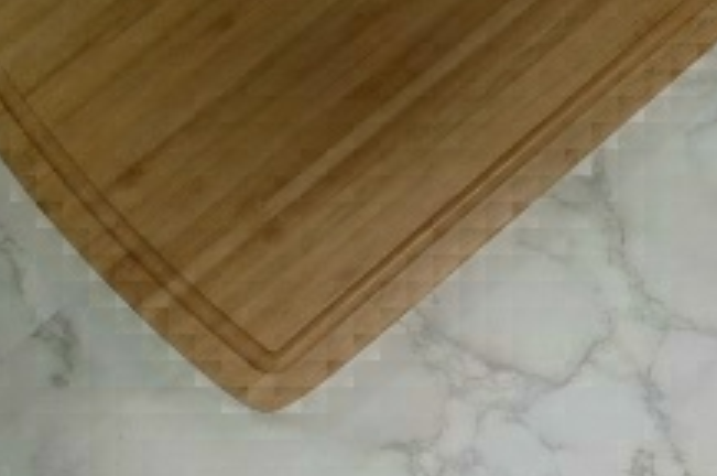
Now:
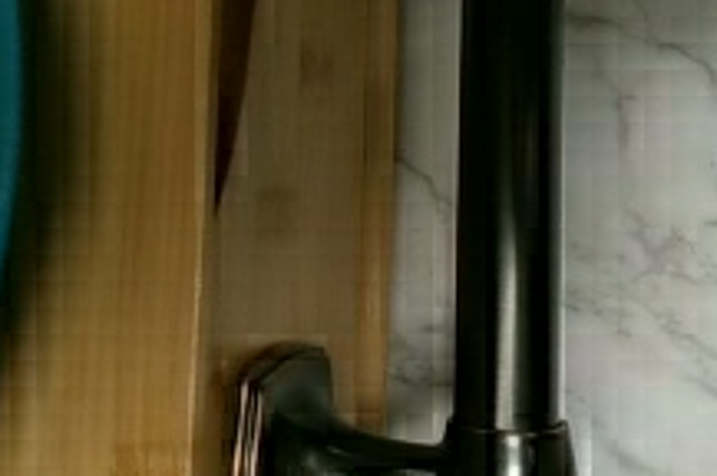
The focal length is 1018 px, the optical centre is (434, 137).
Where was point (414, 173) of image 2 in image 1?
out of view
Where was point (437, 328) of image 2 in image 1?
out of view
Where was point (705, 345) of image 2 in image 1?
out of view
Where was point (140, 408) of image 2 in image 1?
out of view
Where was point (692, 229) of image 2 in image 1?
out of view
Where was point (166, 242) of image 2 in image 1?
out of view
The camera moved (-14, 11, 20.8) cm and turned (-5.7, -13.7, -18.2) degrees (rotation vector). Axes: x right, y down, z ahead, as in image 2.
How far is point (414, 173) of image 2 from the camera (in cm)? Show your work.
Same point in image 1: out of view, so can't triangulate
Depth: about 29.9 cm
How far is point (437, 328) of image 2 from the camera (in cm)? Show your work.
Same point in image 1: out of view, so can't triangulate
Depth: about 29.4 cm
